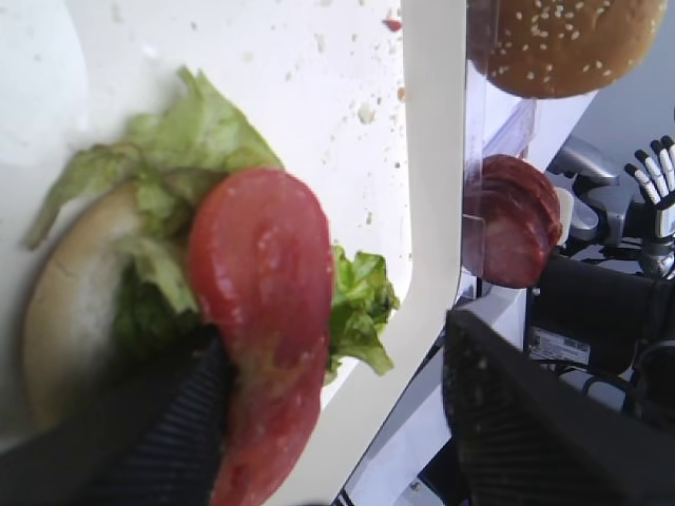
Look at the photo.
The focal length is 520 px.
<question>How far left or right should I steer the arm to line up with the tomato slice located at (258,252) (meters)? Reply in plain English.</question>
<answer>The off-center distance of the tomato slice located at (258,252) from the gripper centerline is 0.018 meters left.</answer>
